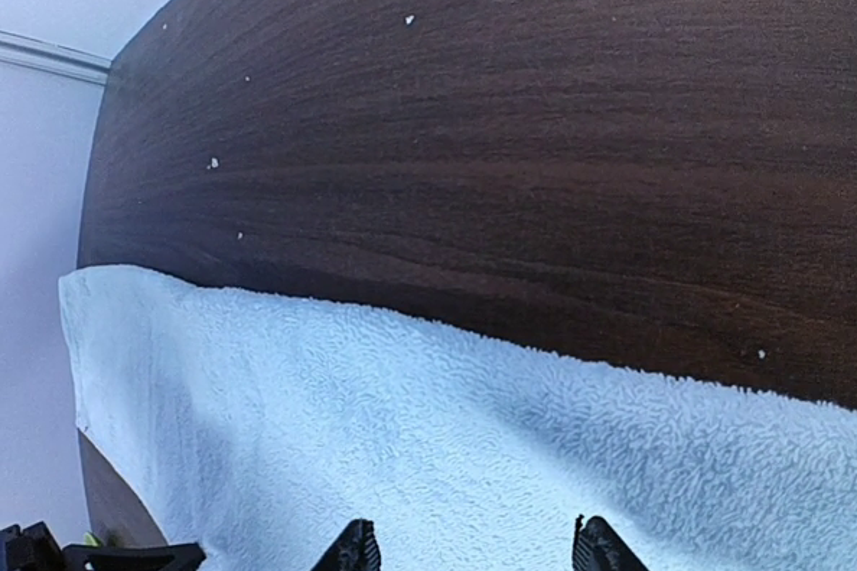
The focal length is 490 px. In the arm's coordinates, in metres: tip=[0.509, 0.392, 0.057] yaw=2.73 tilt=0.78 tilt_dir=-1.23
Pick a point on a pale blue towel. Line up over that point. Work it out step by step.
Pale blue towel: pixel (433, 443)
Spot straight below the gripper: (536, 507)
Offset right in the picture ≈ -0.032 m
Offset up in the picture ≈ 0.014 m
Picture right, in the arm's axes = (cos(yaw), sin(yaw)) = (cos(2.73), sin(2.73)) = (-0.916, 0.400)
Picture up, in the arm's axes = (-sin(yaw), cos(yaw)) = (-0.400, -0.916)
Move = offset right × picture right + offset up × picture up = -0.032 × (-0.916, 0.400) + 0.014 × (-0.400, -0.916) = (0.024, -0.026) m
Target = tip + move = (0.509, 0.392) + (0.024, -0.026) = (0.533, 0.366) m
Length of the move = √(0.024² + (-0.026)²) = 0.035 m
Lined up to begin with (within 0.02 m)? 0.035 ≥ 0.02, so no
